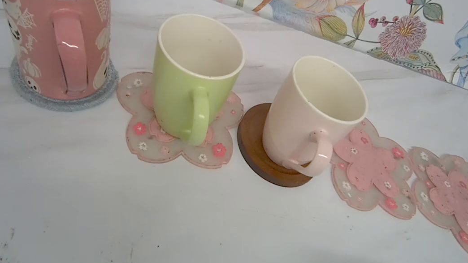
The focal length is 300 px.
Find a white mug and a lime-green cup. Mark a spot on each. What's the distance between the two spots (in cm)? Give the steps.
White mug: at (308, 130), depth ≈ 28.2 cm
Lime-green cup: at (200, 51), depth ≈ 31.6 cm
Gap across the image ≈ 12.8 cm
Depth gap = 31.6 - 28.2 = 3.4 cm
Straight-line distance = √(gap across the image² + depth gap²) = √(12.8² + 3.4²) = 13.2 cm
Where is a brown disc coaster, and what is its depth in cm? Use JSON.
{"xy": [281, 176], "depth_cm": 34.2}
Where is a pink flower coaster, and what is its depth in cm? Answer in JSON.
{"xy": [152, 144], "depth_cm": 32.5}
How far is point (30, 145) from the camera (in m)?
0.29
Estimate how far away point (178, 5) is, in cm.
48.2
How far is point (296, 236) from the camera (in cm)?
31.6
